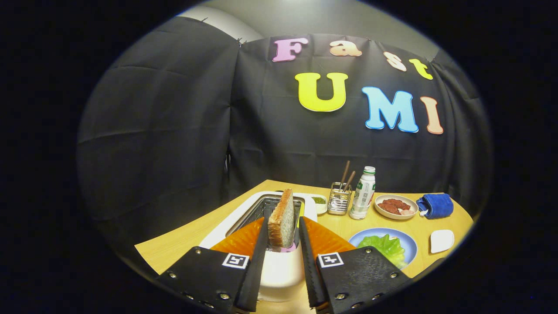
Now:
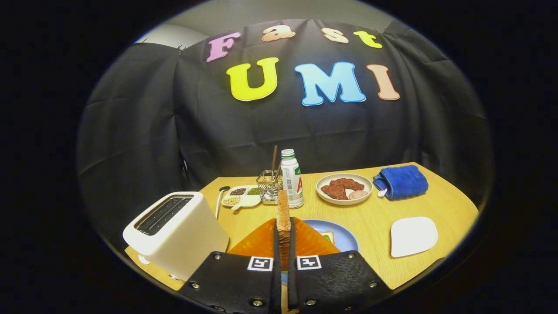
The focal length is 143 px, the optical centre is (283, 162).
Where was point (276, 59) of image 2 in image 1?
[346, 76]
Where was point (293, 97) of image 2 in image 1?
[357, 116]
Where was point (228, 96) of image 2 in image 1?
[294, 101]
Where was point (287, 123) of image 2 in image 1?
[350, 140]
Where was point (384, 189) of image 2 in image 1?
[425, 210]
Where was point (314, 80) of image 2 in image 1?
[378, 104]
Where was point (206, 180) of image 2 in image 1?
[251, 180]
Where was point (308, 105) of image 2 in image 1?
[371, 128]
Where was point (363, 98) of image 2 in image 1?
[416, 130]
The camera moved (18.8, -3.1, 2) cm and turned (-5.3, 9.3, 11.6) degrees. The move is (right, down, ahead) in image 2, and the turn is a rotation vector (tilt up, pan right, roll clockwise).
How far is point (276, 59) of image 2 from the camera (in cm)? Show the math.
Same point in image 1: (346, 76)
Lens distortion: too large to triangulate
Depth by eye ≈ 63.3 cm
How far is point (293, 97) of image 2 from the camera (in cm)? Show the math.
Same point in image 1: (357, 116)
Lens distortion: too large to triangulate
Depth by eye ≈ 69.2 cm
